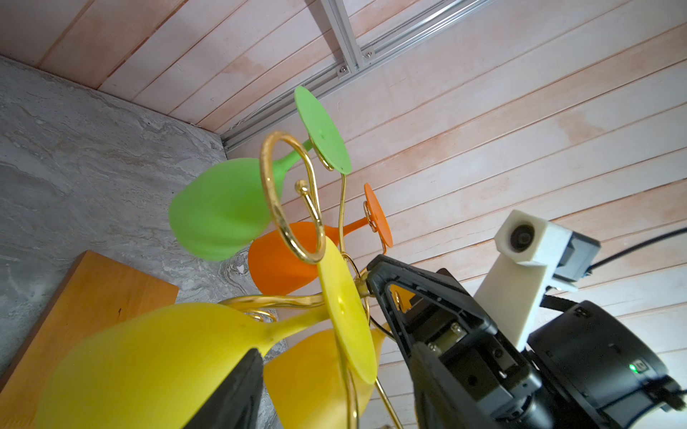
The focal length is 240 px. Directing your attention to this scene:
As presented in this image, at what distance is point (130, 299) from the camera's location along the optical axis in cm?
30.9

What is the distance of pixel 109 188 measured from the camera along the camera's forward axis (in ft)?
1.13

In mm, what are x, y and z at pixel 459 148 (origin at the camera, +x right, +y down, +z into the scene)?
(271, -149, 528)

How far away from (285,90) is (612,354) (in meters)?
0.65

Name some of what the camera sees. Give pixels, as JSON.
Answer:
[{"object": "yellow wine glass", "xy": [149, 353]}, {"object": "orange glass", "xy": [283, 260]}]

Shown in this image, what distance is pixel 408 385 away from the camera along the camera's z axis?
59.5cm

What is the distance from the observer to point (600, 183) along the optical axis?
0.47 m

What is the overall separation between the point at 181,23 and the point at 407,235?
54.5 cm

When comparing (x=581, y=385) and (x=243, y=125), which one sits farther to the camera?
(x=243, y=125)

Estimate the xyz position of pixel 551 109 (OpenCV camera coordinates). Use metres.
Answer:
(0.429, -0.208, 0.479)

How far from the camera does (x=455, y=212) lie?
1.775ft

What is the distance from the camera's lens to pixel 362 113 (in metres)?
0.58

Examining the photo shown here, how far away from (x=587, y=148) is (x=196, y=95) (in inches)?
30.80

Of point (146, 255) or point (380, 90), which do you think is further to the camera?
point (380, 90)

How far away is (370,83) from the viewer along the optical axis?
565 mm

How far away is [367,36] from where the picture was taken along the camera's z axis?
1.664 feet

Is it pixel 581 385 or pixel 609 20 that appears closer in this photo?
pixel 581 385

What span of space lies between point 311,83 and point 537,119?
1.602ft
